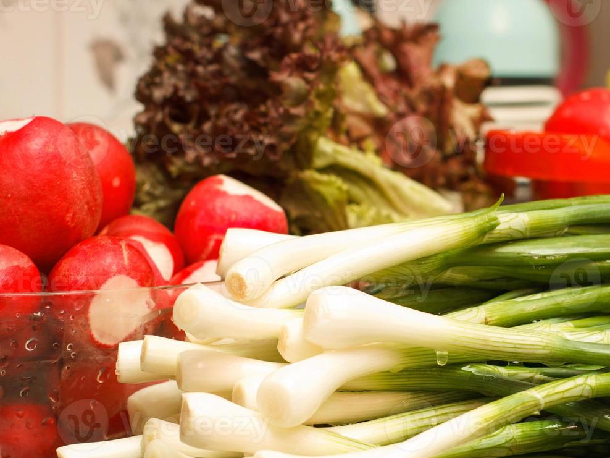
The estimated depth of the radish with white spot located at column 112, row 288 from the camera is 45.1 centimetres.
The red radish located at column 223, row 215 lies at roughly 52.8 centimetres from the camera.
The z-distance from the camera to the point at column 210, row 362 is 41.0 centimetres.
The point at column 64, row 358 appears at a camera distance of 43.8 centimetres.
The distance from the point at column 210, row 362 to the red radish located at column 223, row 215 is 13.0 centimetres.
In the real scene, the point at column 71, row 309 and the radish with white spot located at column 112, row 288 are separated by 2.2 centimetres, point to point.
